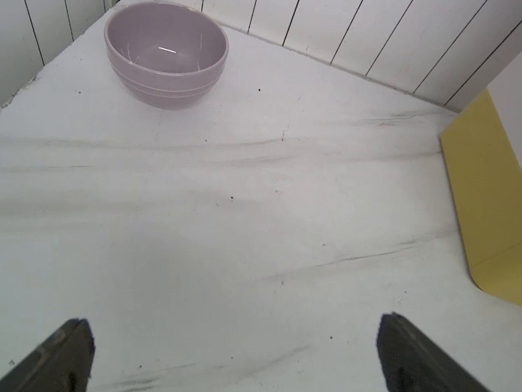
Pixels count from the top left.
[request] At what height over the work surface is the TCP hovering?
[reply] 11.9 cm
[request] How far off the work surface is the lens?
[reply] 22.3 cm
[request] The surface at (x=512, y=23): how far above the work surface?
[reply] 10.0 cm
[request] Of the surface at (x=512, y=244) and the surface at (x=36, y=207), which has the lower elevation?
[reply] the surface at (x=36, y=207)
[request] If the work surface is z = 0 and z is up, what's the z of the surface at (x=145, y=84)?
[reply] 4.5 cm
